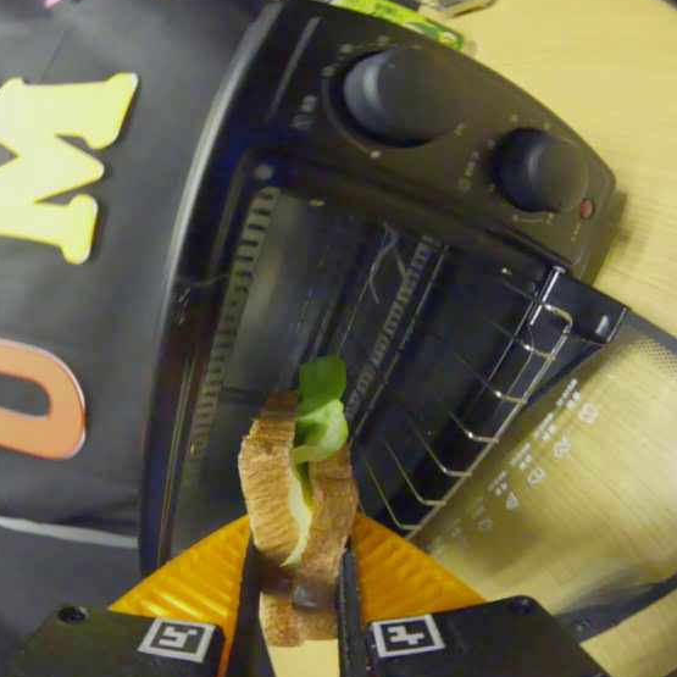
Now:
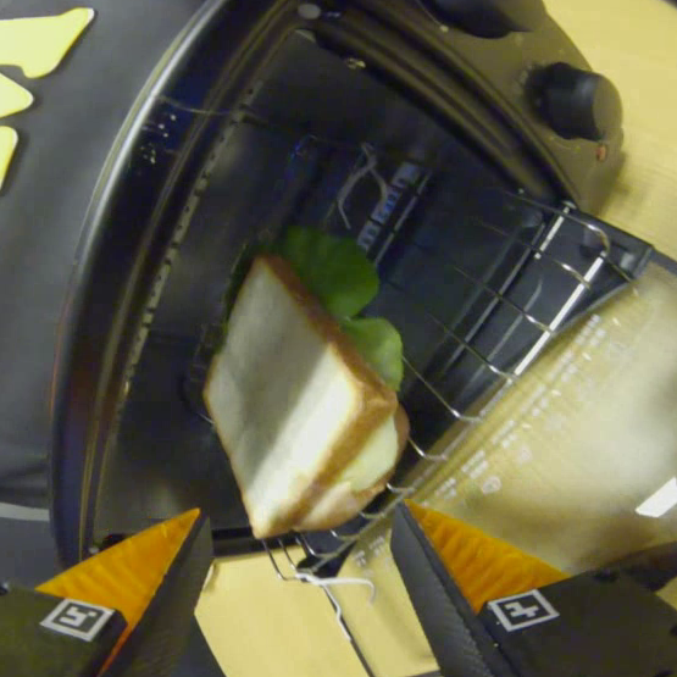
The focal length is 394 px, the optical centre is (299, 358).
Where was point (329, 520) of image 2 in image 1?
moved
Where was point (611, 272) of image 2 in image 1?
[586, 340]
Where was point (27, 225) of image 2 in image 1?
[118, 289]
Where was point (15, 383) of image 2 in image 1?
[114, 429]
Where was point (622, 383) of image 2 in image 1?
[621, 432]
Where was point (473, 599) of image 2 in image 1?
on the gripper
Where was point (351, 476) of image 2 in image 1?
moved
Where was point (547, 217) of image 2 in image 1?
[539, 283]
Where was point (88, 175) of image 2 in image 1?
[168, 243]
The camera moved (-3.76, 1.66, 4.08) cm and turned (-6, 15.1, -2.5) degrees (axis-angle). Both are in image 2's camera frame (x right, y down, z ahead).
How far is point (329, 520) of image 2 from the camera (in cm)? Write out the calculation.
In image 1: it moved, so can't triangulate
Estimated depth: about 16.5 cm
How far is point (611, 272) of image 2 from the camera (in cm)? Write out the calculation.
In image 1: (586, 340)
Lens distortion: too large to triangulate
Estimated depth: about 11.5 cm
